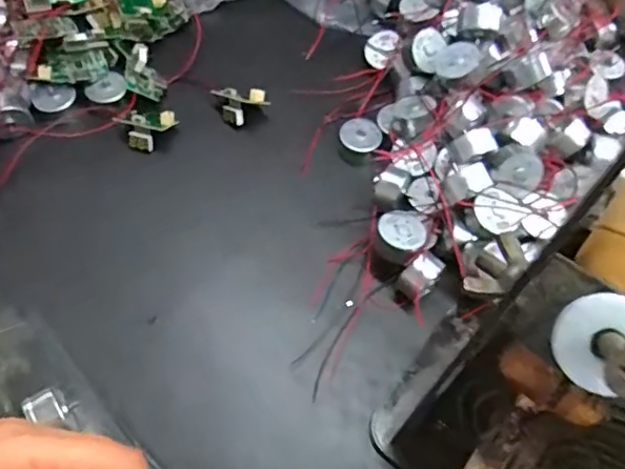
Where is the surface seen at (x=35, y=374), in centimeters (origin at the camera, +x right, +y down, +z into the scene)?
(-12.7, 6.5, 27.0)

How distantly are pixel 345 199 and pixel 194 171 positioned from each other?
0.086 metres

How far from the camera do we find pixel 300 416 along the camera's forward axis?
10.15 inches

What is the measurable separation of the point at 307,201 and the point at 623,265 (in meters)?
0.205

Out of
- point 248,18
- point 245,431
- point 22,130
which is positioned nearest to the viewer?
point 245,431

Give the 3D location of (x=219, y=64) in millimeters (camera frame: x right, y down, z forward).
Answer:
(-57, -104, 361)

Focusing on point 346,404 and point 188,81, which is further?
point 188,81

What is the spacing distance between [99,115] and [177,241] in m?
0.089

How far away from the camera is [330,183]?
32.5cm

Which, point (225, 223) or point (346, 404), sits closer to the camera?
point (346, 404)

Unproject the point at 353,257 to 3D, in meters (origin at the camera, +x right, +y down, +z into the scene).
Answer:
(0.021, 0.012, 0.305)

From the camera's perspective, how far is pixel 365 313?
29.1 cm

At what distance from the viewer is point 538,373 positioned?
131mm

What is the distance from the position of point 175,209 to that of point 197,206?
0.038 ft

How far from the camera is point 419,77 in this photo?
33.6 centimetres

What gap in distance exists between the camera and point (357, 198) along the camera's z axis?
319 millimetres

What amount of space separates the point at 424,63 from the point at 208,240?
0.514 feet

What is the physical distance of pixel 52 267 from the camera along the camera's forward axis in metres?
0.289

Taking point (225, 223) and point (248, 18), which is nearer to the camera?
point (225, 223)

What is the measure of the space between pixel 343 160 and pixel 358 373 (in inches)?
4.75

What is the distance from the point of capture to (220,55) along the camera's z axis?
1.200 ft

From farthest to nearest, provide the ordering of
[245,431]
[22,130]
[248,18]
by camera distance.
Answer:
[248,18], [22,130], [245,431]

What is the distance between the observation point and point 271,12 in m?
0.375
